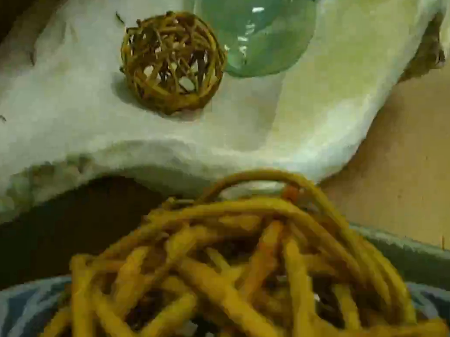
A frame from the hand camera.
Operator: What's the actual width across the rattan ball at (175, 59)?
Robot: The rattan ball at (175, 59): about 7.5 cm.
